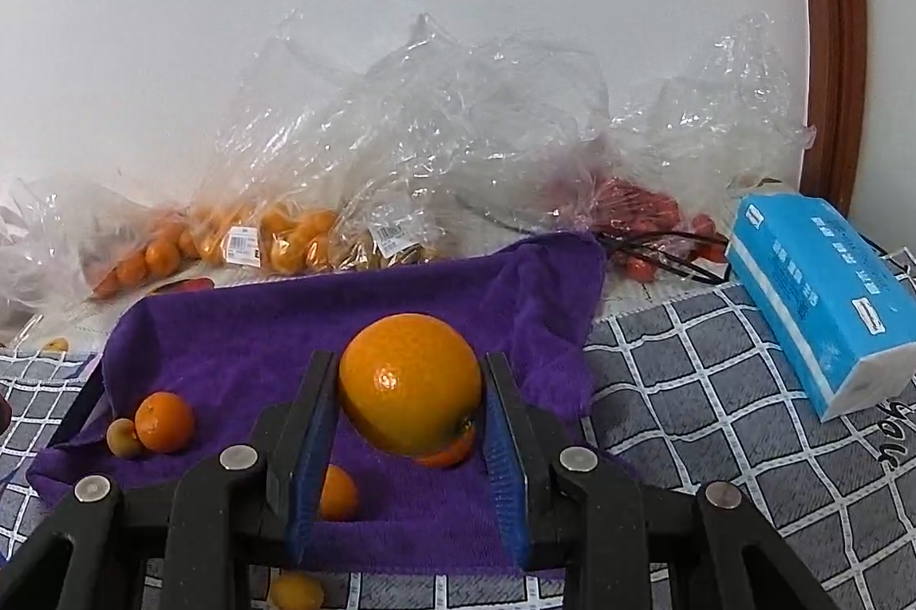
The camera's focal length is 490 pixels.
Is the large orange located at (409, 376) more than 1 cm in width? Yes.
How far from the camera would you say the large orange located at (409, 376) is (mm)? 100
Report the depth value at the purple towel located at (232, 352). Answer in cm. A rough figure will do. 36
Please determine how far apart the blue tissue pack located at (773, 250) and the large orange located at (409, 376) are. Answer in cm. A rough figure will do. 27
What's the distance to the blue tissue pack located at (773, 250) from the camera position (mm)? 248
